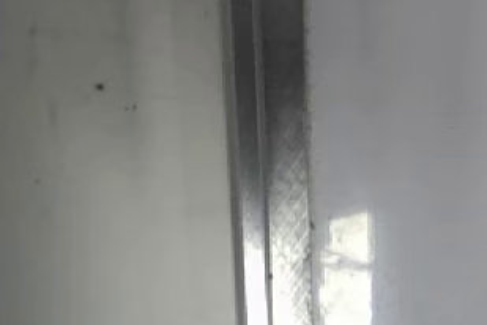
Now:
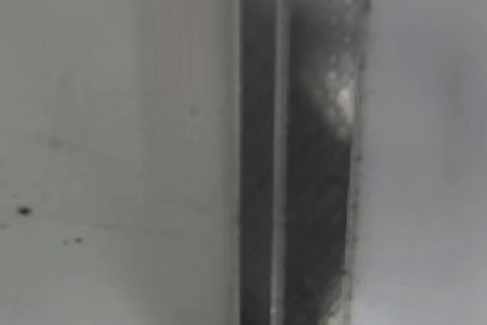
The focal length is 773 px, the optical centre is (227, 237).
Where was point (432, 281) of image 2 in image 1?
[362, 127]
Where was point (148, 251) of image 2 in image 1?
[176, 113]
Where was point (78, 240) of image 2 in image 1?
[130, 106]
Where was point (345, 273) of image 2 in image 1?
[304, 122]
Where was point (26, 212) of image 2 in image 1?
[100, 87]
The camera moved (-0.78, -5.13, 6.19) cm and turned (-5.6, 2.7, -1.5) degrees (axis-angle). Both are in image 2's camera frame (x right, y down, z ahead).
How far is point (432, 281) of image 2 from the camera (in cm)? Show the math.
In image 1: (362, 127)
Lens distortion: small
Corrected for the turn = (362, 127) rotated by (5.6, -2.7, 1.5) degrees = (331, 53)
Parallax in y = 53 − 281 = -228 px
Pixels from centre = 53 − 237 = -184 px
Depth = (focal length × move down − pixels from centre × move ahead) ÷ parallax = (773 × (-5.13) − (-184) × 6.19) ÷ (-228) = (-3965.49 − (-1138.96)) ÷ (-228) = -2826.53 ÷ (-228) = 12.4 cm
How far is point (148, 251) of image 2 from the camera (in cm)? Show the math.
In image 1: (176, 113)
Lens distortion: small
Corrected for the turn = (176, 113) rotated by (5.6, -2.7, 1.5) degrees = (142, 31)
Parallax in y = 31 − 251 = -220 px
Pixels from centre = 31 − 237 = -206 px
Depth = (focal length × move down − pixels from centre × move ahead) ÷ parallax = (773 × (-5.13) − (-206) × 6.19) ÷ (-220) = (-3965.49 − (-1275.14)) ÷ (-220) = -2690.35 ÷ (-220) = 12.2 cm
